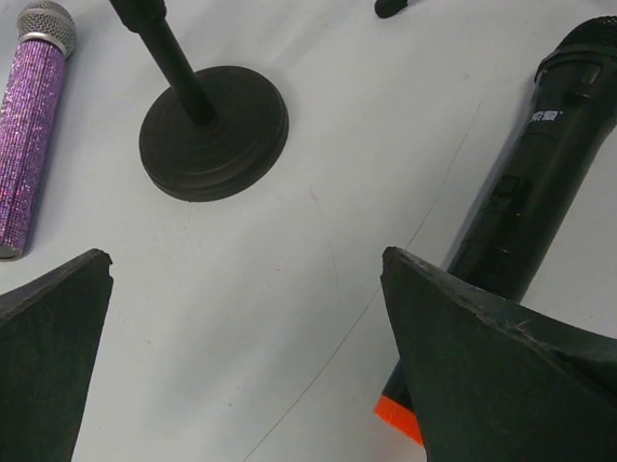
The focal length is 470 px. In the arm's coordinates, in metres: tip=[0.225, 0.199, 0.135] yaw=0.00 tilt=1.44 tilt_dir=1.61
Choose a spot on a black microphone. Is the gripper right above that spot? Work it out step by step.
Black microphone: pixel (591, 78)
Where the gripper would land: (313, 351)
Gap right in the picture ≈ 0.157 m
Gap up in the picture ≈ 0.111 m
Picture right, in the arm's axes = (cos(yaw), sin(yaw)) = (cos(0.00), sin(0.00)) = (1.000, 0.000)
Picture up, in the arm's axes = (-sin(yaw), cos(yaw)) = (0.000, 1.000)
Move = gap right × picture right + gap up × picture up = 0.157 × (1.000, 0.000) + 0.111 × (0.000, 1.000) = (0.157, 0.111) m
Target = tip + move = (0.225, 0.199) + (0.157, 0.111) = (0.382, 0.310) m
Length of the move = √(0.157² + 0.111²) = 0.192 m
Lined up (within 0.02 m)? 0.192 ≥ 0.02, so no
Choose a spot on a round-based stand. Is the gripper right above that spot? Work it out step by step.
Round-based stand: pixel (206, 160)
Where the gripper would land: (313, 351)
Gap right in the picture ≈ -0.059 m
Gap up in the picture ≈ 0.125 m
Picture right, in the arm's axes = (cos(yaw), sin(yaw)) = (cos(0.00), sin(0.00)) = (1.000, 0.000)
Picture up, in the arm's axes = (-sin(yaw), cos(yaw)) = (0.000, 1.000)
Move = gap right × picture right + gap up × picture up = -0.059 × (1.000, 0.000) + 0.125 × (0.000, 1.000) = (-0.059, 0.125) m
Target = tip + move = (0.225, 0.199) + (-0.059, 0.125) = (0.166, 0.324) m
Length of the move = √((-0.059)² + 0.125²) = 0.138 m
Lined up (within 0.02 m)? 0.138 ≥ 0.02, so no
